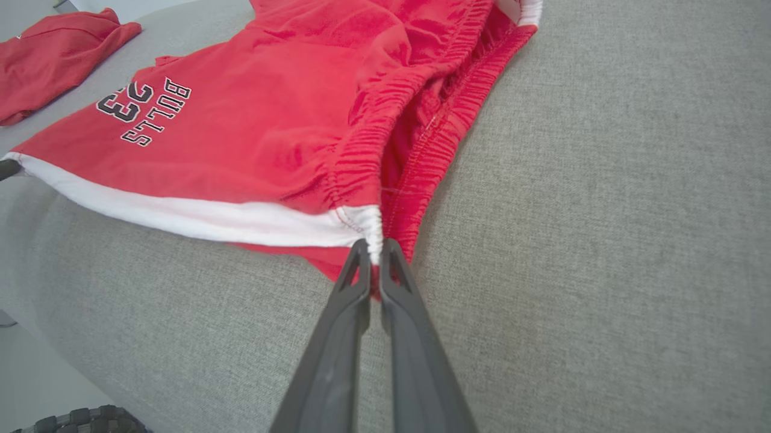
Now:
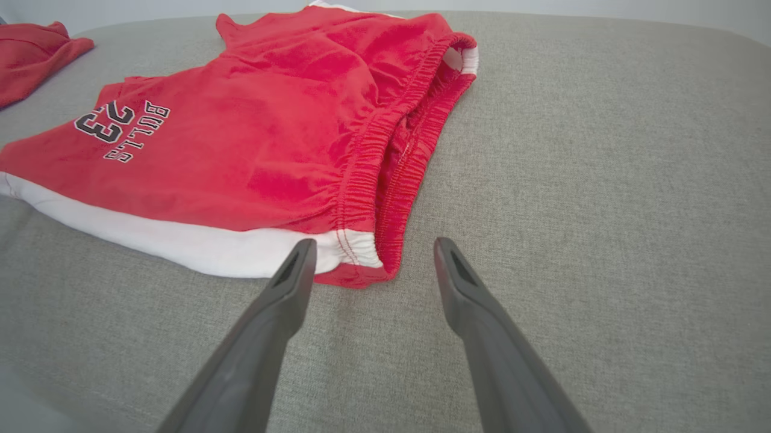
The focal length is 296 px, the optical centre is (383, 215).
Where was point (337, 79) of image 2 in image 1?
[366, 43]
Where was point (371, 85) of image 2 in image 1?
[402, 44]
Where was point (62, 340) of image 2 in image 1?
[86, 326]
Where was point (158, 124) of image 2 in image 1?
[179, 106]
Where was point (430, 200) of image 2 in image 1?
[469, 195]
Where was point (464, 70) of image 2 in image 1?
[522, 20]
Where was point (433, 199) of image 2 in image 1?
[474, 194]
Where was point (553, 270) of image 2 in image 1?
[640, 303]
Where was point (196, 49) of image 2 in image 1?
[228, 23]
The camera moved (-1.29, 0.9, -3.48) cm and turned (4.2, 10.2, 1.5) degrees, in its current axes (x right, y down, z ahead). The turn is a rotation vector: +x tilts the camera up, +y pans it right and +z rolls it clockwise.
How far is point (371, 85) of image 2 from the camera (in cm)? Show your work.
In image 1: (402, 44)
Lens distortion: small
Corrected for the turn = (402, 44) rotated by (-4.2, -10.2, -1.5) degrees = (345, 71)
Shift in x = 345 - 371 = -26 px
Pixels from centre = 345 - 383 = -38 px
Depth = (focal length * move right - pixels from centre * move ahead) / shift = (296 * (-1.29) - (-38) * (-3.48)) / (-26) = (-381.84 - 132.24) / (-26) = -514.08 / (-26) = 19.8 cm
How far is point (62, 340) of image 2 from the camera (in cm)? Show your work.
In image 1: (86, 326)
Lens distortion: too large to triangulate
Depth: about 16.3 cm
